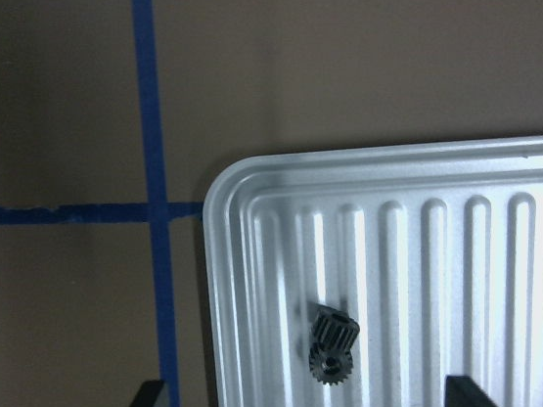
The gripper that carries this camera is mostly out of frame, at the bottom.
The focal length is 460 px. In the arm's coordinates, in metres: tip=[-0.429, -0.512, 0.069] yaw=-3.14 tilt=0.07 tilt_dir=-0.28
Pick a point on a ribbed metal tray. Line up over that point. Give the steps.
Ribbed metal tray: at (442, 244)
Going straight down, the gripper lands at: (303, 324)
Error right in the picture: about 0.068 m
Error up in the picture: about 0.041 m
Picture right, in the arm's axes = (cos(yaw), sin(yaw)) = (cos(-3.14), sin(-3.14)) = (-1.000, -0.002)
Picture up, in the arm's axes = (-sin(yaw), cos(yaw)) = (0.002, -1.000)
Move = error right * picture right + error up * picture up = 0.068 * (-1.000, -0.002) + 0.041 * (0.002, -1.000) = (-0.068, -0.041) m
Goal = tip + move = (-0.429, -0.512) + (-0.068, -0.041) = (-0.497, -0.553) m
Length of the move = sqrt((-0.068)^2 + (-0.041)^2) = 0.079 m
Lined up before moving (within 0.02 m)? 0.079 >= 0.02, so no
